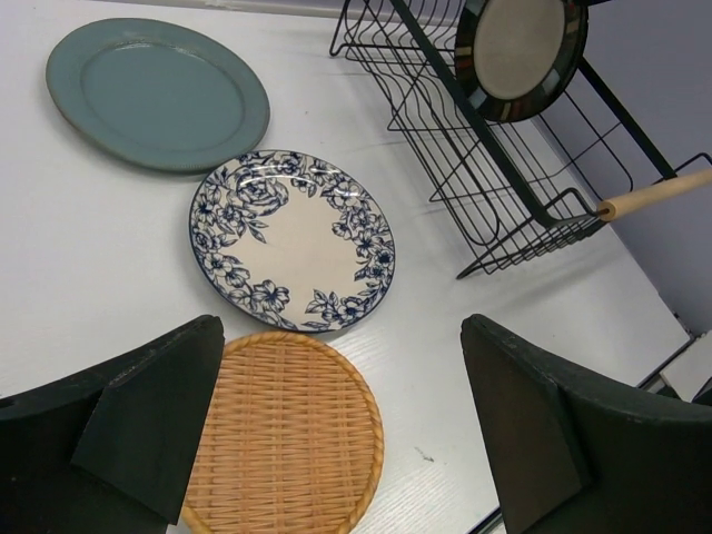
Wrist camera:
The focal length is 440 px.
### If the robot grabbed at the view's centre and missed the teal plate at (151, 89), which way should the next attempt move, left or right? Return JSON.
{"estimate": "left"}

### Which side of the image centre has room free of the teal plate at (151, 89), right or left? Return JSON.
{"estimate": "right"}

